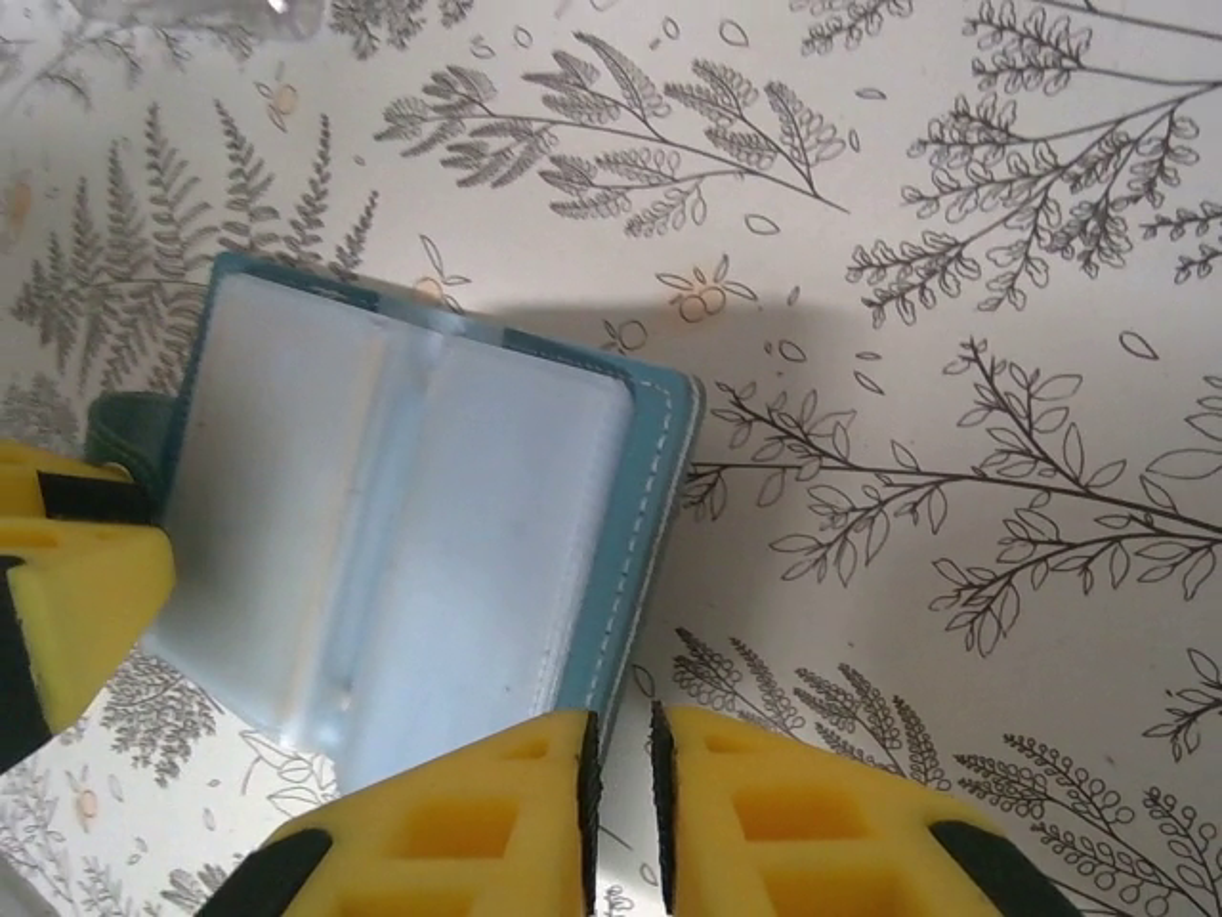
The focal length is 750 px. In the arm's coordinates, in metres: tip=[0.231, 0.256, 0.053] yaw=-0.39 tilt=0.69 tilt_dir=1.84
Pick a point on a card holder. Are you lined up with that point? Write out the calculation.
Card holder: at (417, 497)
Going straight down, the gripper lands at: (732, 679)
Error right in the picture ~ -0.056 m
Error up in the picture ~ 0.033 m
Picture right, in the arm's axes = (cos(yaw), sin(yaw)) = (cos(-0.39), sin(-0.39)) = (0.925, -0.380)
Picture up, in the arm's axes = (-sin(yaw), cos(yaw)) = (0.380, 0.925)
Move = error right * picture right + error up * picture up = -0.056 * (0.925, -0.380) + 0.033 * (0.380, 0.925) = (-0.039, 0.052) m
Target = tip + move = (0.231, 0.256) + (-0.039, 0.052) = (0.192, 0.308) m
Distance to move = sqrt((-0.039)**2 + 0.052**2) = 0.065 m
Lined up (within 0.02 m)? 0.065 >= 0.02, so no
